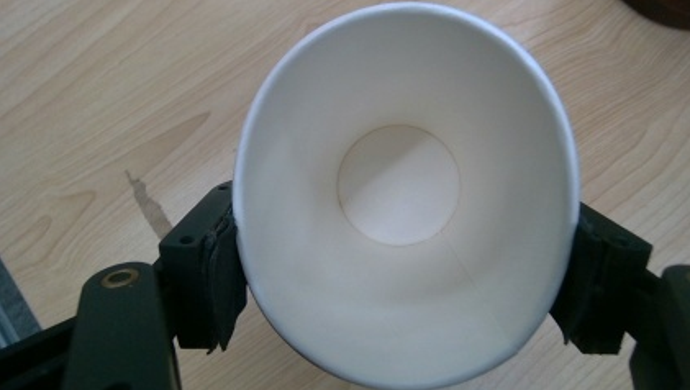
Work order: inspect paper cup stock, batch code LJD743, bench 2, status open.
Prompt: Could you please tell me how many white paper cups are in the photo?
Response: One white cup

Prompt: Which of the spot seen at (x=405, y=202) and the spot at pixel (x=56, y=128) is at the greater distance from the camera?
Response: spot at pixel (x=56, y=128)

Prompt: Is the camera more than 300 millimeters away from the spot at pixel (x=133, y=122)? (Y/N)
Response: N

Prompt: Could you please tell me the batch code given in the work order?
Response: The batch code in the work order is LJD743.

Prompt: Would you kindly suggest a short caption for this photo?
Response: Gripper holding an empty white cup

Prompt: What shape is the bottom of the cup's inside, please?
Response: The bottom of the cup's inside is round.

